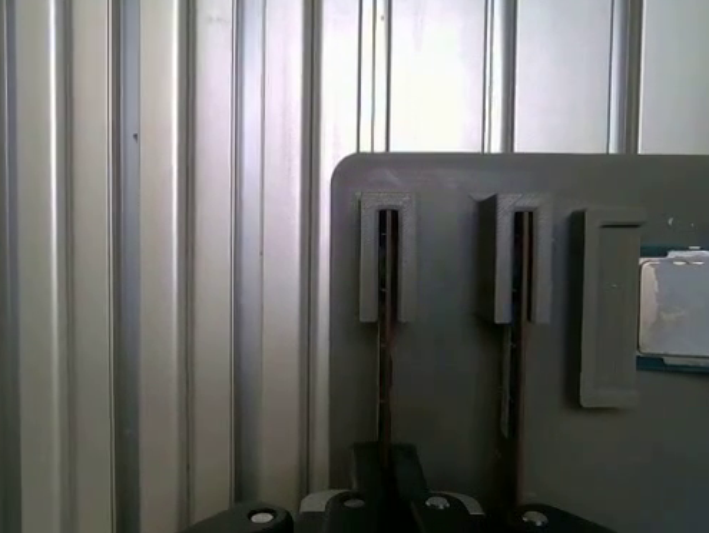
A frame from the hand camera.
Input: How far off is the point at (536, 380) from whoever took this picture (centimeters)? A rough figure will do.
Output: about 17 centimeters
Input: depth of the point at (36, 356)
Report lengths in centimeters. A rough figure will do.
Output: about 18 centimeters
Input: What's the range from the camera to the point at (470, 214) (centimeters)? A rough figure will do.
Output: about 17 centimeters
Input: Estimate the true distance between the point at (354, 244) and the point at (30, 285). Report lengths in centimeters. A rough figure will do.
Output: about 11 centimeters
Input: What is the distance between the point at (470, 214) and the point at (304, 133), measured point to point (centimeters)? A rough figure will do.
Output: about 6 centimeters
Input: What's the range from the camera to the point at (30, 285) (centimeters)? A rough figure will do.
Output: about 18 centimeters
Input: How far is the point at (536, 380) located from the point at (345, 404) (centimeters)? A rough figure will do.
Output: about 6 centimeters
